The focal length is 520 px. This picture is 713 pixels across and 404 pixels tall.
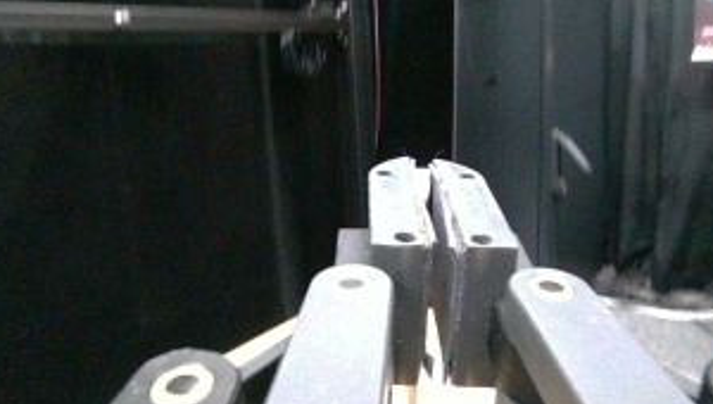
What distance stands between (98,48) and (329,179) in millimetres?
740

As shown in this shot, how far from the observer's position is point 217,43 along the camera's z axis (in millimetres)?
1276

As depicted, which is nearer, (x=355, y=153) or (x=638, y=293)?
(x=355, y=153)

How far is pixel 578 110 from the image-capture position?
162.1 cm

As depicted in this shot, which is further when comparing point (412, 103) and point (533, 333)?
point (412, 103)

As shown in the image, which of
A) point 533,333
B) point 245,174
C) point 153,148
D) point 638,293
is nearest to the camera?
point 533,333

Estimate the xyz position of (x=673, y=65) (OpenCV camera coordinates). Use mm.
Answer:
(1097, -472, 1707)

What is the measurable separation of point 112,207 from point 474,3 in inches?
44.60

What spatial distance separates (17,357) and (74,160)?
41.2cm

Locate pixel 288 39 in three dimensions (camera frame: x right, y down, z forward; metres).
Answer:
(-0.184, -0.445, 1.394)

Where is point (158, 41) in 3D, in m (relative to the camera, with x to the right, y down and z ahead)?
(-0.452, -0.367, 1.172)

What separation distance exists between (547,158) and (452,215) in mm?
1492

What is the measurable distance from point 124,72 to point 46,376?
26.21 inches

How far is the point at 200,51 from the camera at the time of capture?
4.099 ft

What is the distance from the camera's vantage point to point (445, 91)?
4.588ft

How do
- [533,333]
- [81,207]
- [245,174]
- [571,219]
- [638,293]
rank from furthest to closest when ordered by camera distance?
1. [638,293]
2. [571,219]
3. [245,174]
4. [81,207]
5. [533,333]

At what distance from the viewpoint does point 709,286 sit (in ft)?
5.828

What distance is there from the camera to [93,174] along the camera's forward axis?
1125mm

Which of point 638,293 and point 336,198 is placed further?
point 638,293

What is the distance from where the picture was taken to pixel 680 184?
175.8 cm

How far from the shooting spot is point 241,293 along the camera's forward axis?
1447mm

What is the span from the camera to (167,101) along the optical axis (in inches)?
47.67

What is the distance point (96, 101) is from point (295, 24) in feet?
1.695
